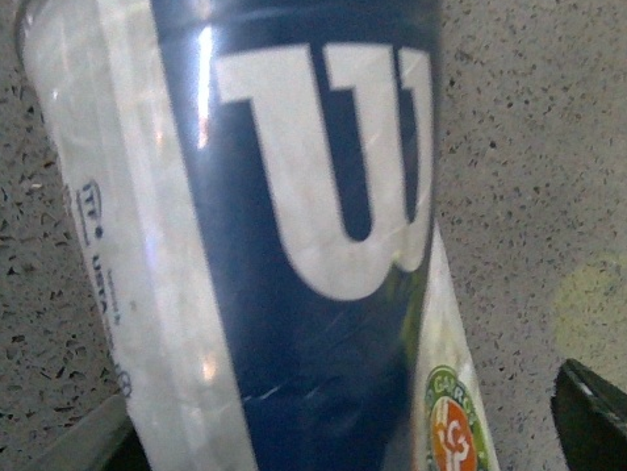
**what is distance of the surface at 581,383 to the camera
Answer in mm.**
91

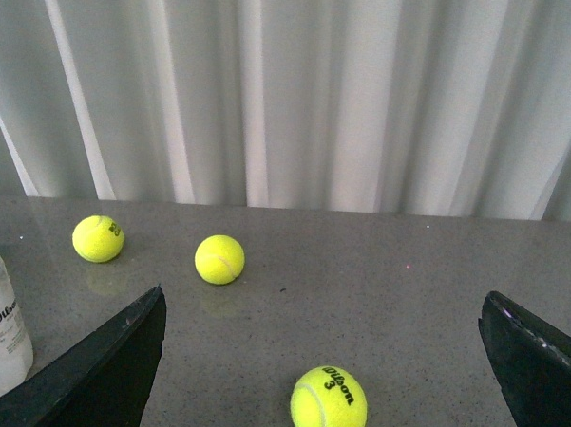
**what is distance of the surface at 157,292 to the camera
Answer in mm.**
96

